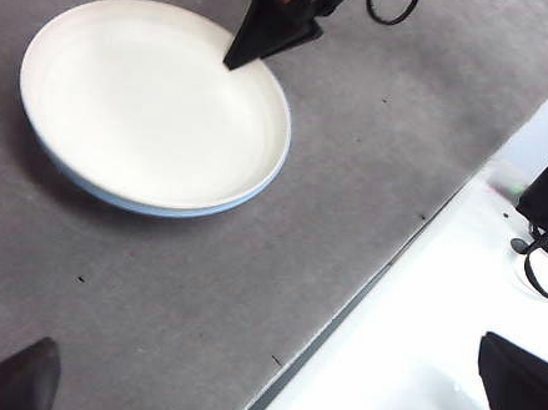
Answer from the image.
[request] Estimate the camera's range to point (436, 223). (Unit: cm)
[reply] Around 55.1 cm.
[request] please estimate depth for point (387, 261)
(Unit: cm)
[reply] Roughly 50.9 cm.
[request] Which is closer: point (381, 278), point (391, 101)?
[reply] Looks like point (381, 278).
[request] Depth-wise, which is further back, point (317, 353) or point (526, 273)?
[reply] Point (526, 273) is deeper.
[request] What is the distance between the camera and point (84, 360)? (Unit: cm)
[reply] Roughly 38.8 cm.
